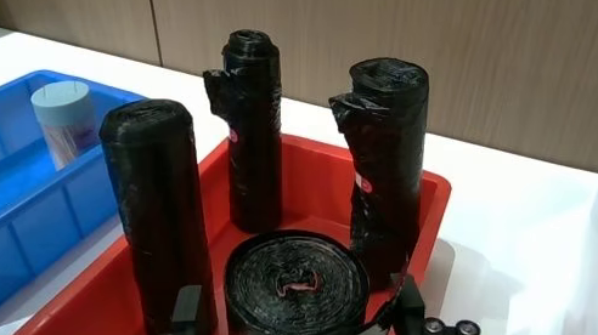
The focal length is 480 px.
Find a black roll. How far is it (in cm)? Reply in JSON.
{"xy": [146, 135], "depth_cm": 22.3}
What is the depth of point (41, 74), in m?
0.49
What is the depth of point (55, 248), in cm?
36.3
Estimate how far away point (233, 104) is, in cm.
32.8
